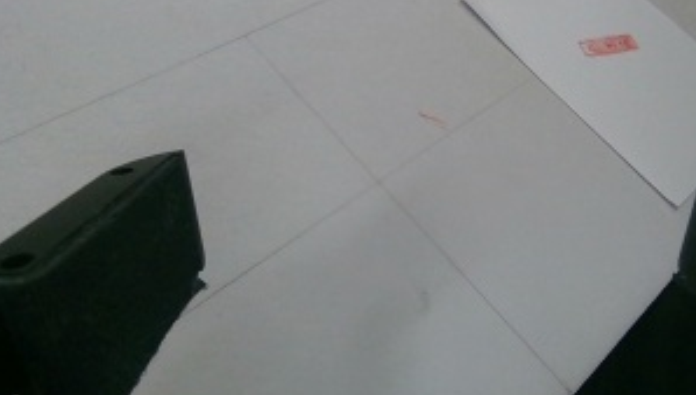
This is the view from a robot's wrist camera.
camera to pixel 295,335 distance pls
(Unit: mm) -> roughly 173 millimetres
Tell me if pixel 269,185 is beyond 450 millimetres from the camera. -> no
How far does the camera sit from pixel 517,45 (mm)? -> roughly 251 millimetres
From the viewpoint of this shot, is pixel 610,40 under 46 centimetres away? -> yes
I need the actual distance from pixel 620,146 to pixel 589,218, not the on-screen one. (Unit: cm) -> roughly 4.6 centimetres
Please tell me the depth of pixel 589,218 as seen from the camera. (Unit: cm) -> roughly 20.6 centimetres
